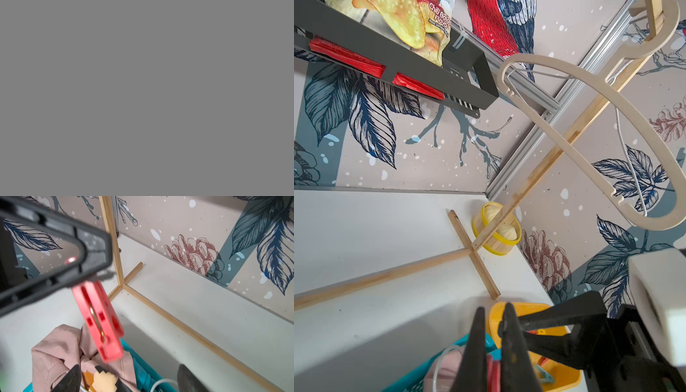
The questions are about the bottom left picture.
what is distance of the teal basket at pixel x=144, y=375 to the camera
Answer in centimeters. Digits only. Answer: 23.4
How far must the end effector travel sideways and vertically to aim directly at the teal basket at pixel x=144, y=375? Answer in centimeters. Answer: 2.9 to the right, then 13.4 down
